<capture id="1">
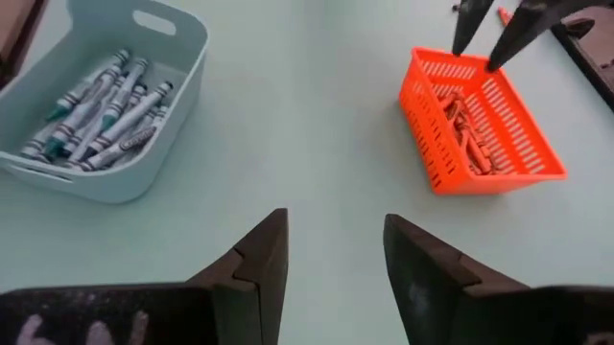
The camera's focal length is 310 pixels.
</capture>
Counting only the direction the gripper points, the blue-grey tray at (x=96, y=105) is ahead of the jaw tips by 0.130 m.
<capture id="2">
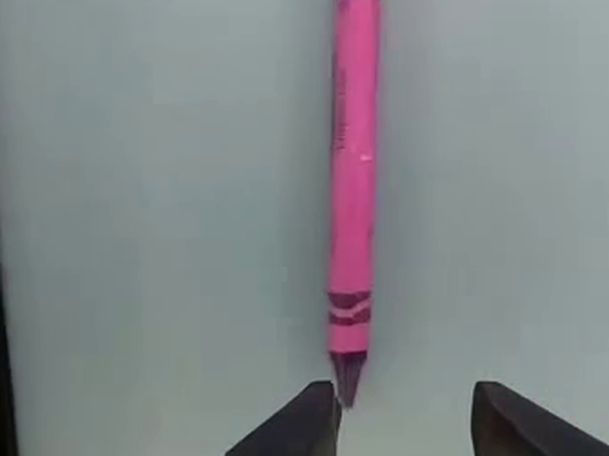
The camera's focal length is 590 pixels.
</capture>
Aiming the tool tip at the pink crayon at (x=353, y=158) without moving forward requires 0.010 m left and 0.043 m up.
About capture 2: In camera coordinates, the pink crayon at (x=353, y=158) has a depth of 0.114 m.
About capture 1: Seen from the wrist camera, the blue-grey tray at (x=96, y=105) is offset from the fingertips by 0.168 m left.
